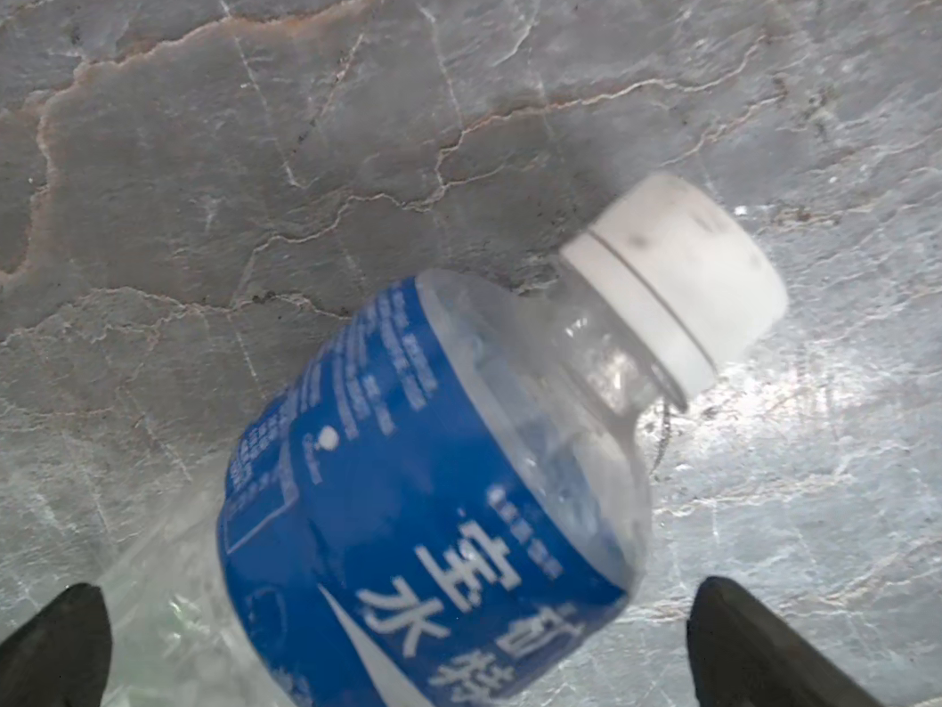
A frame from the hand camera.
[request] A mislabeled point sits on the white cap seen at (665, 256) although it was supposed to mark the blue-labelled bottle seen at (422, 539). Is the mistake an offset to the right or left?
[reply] right
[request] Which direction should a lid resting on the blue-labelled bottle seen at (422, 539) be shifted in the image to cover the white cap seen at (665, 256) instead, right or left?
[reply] right
